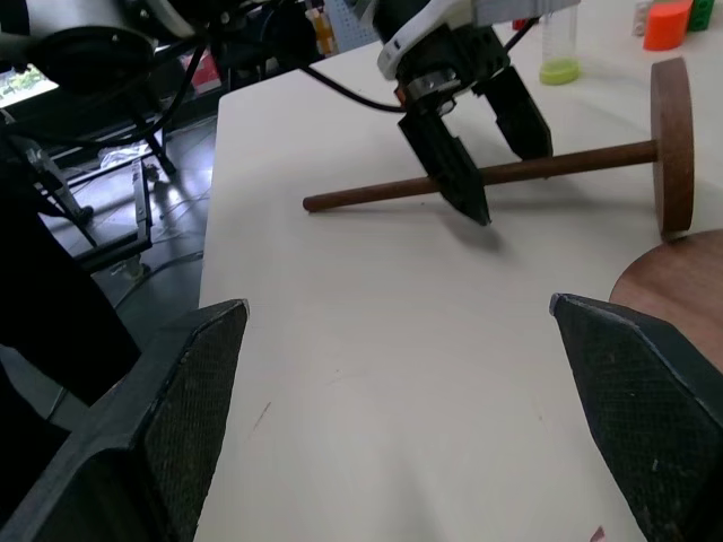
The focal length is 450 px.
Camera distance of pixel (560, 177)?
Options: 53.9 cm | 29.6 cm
29.6 cm

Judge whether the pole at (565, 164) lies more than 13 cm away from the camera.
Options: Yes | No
Yes

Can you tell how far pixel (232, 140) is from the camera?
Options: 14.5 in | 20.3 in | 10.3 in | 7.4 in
20.3 in

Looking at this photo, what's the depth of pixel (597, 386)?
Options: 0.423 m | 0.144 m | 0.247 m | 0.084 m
0.084 m

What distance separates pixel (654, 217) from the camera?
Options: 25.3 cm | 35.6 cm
25.3 cm

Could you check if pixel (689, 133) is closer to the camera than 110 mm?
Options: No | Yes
No

